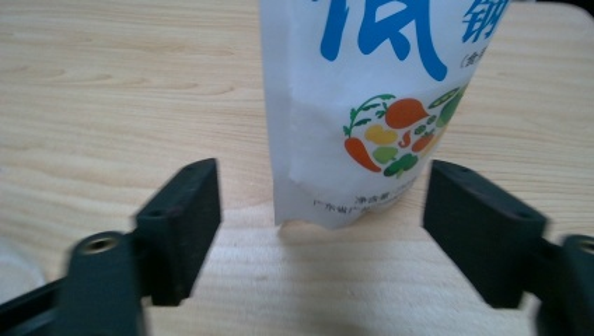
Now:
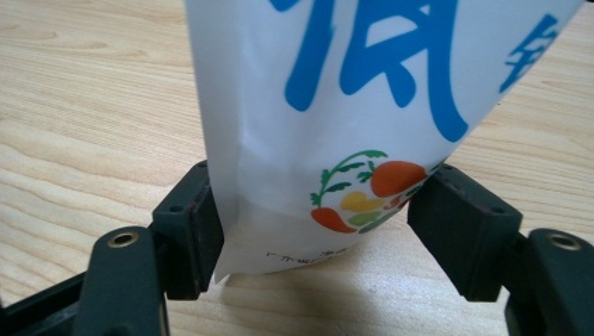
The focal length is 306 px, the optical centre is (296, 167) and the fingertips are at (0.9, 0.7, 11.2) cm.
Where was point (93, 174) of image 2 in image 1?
[116, 186]
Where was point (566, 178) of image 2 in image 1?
[522, 150]
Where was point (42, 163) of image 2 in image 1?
[70, 181]
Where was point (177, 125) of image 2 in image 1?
[184, 138]
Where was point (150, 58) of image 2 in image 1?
[152, 83]
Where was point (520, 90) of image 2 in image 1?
[479, 82]
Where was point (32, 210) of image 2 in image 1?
[68, 221]
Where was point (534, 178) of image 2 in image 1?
[496, 153]
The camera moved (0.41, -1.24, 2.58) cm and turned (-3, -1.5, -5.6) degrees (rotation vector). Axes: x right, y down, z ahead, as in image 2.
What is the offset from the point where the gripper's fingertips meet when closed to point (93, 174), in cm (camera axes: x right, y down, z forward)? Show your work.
Match in image 1: (116, 186)
Lens distortion: small
With the camera's turn undone = (116, 186) rotated by (3, 1.5, 5.6) degrees = (126, 153)
Shift in x = 126 - 93 = 33 px
Pixels from centre = 126 - 296 = -170 px
Depth = (focal length * move right - pixels from centre * move ahead) / shift = (306 * 0.41 - (-170) * 2.58) / 33 = (125.46 - (-438.6)) / 33 = 564.06 / 33 = 17.1 cm
Right of the camera ≈ -11.5 cm
Down from the camera ≈ 0.4 cm
From the fingertips = (right, down, depth) - fingertips = (-11.5, 0.4, 17.1) - (0.9, 0.7, 11.2) = (-12.4, -0.3, 5.9) cm
Would closing now pinch that exact spot? no
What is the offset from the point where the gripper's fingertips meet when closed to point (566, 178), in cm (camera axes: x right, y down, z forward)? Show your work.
Match in image 1: (522, 150)
Lens distortion: small
With the camera's turn undone = (522, 150) rotated by (3, 1.5, 5.6) degrees = (537, 156)
Shift in x = 537 - 566 = -29 px
Pixels from centre = 537 - 296 = 241 px
Depth = (focal length * move right - pixels from centre * move ahead) / shift = (306 * 0.41 - 241 * 2.58) / (-29) = (125.46 - 621.78) / (-29) = -496.32 / (-29) = 17.1 cm
Right of the camera ≈ 15.3 cm
Down from the camera ≈ 0.6 cm
From the fingertips = (right, down, depth) - fingertips = (15.3, 0.6, 17.1) - (0.9, 0.7, 11.2) = (14.4, -0.1, 5.9) cm
Would closing now pinch that exact spot? no
